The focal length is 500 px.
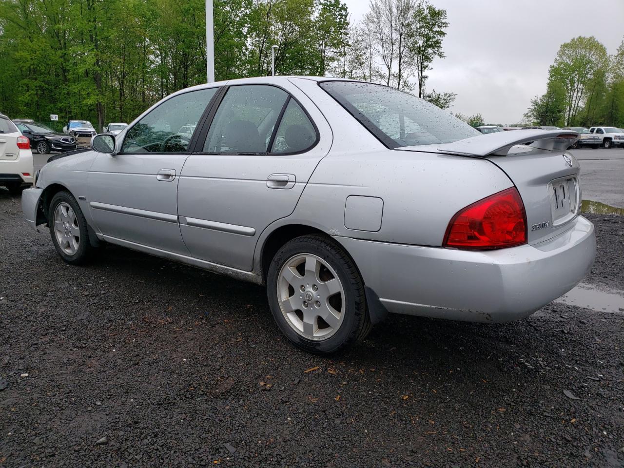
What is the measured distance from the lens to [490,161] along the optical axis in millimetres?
2373

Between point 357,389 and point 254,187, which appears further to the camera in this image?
point 254,187

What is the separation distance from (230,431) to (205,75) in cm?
3687

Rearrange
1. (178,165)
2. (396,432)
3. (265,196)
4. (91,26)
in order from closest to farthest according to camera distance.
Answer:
(396,432), (265,196), (178,165), (91,26)

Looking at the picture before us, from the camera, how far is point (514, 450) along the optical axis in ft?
6.86

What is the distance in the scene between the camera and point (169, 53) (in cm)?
3875

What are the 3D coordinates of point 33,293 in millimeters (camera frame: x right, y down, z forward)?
(-2222, 476, 3955)

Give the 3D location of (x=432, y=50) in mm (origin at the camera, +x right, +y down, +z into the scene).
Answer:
(9404, -14326, 38812)

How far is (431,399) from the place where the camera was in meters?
2.49

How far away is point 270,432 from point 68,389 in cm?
111

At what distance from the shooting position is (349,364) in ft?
9.31

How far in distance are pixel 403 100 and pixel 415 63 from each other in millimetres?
38037

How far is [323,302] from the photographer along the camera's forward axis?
2822 millimetres

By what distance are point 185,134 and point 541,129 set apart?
2.42 metres

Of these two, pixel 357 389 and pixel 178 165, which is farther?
pixel 178 165

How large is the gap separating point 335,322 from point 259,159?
43.7 inches

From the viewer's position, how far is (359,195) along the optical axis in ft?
8.38

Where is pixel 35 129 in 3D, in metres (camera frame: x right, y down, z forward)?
(-13.51, -5.12, 24.27)

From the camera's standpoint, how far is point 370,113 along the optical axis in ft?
9.68

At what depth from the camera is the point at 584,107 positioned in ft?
208

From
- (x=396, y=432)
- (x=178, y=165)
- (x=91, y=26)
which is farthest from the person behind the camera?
(x=91, y=26)

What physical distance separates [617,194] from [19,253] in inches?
436

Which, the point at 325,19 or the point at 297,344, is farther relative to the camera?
the point at 325,19
